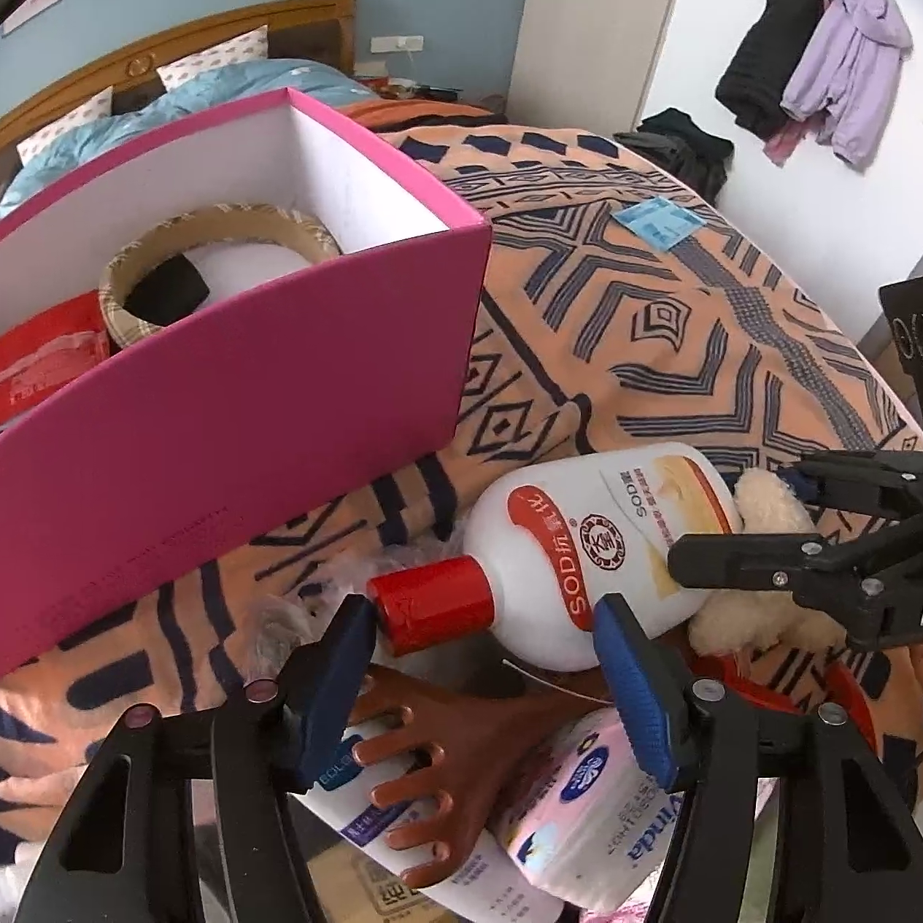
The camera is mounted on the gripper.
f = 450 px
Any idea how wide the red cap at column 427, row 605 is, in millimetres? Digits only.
22

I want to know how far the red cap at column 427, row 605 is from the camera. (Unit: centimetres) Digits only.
11.5

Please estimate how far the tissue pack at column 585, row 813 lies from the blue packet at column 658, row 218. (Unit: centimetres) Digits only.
44.2

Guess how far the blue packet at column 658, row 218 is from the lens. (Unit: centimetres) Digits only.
34.3

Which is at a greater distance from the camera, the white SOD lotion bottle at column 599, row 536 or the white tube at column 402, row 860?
white SOD lotion bottle

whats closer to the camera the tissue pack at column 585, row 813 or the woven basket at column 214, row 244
tissue pack

